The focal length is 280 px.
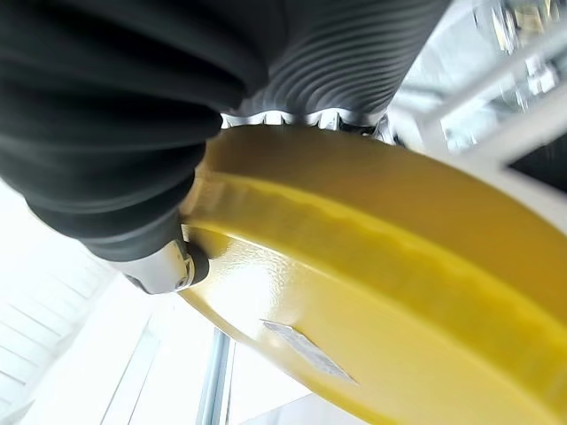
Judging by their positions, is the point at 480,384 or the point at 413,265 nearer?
the point at 413,265

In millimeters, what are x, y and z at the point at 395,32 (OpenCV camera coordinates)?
(28, -44, 63)

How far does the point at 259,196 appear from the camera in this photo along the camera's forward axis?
77 millimetres

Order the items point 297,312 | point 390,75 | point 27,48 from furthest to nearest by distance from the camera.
1. point 297,312
2. point 390,75
3. point 27,48

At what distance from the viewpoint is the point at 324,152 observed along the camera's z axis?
0.079 m

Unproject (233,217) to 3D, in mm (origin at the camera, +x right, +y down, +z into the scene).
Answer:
(-10, -3, 80)

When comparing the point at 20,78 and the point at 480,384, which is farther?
the point at 480,384

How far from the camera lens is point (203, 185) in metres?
0.088

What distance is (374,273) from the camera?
0.063 metres

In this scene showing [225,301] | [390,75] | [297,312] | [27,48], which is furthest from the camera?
[225,301]

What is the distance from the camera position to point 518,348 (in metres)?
0.056

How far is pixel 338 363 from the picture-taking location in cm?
16.2

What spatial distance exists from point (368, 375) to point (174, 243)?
0.131 metres

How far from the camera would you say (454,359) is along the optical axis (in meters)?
0.091

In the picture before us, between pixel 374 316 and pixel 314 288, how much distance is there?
23 millimetres

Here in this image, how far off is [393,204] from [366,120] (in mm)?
49

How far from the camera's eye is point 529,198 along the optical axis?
423 mm

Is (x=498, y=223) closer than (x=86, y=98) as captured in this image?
No

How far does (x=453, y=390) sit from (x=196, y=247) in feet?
0.397

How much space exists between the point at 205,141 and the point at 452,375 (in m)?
0.115

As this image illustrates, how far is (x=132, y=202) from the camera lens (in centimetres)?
5.8

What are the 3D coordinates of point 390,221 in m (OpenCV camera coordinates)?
(0.028, -0.001, 0.064)
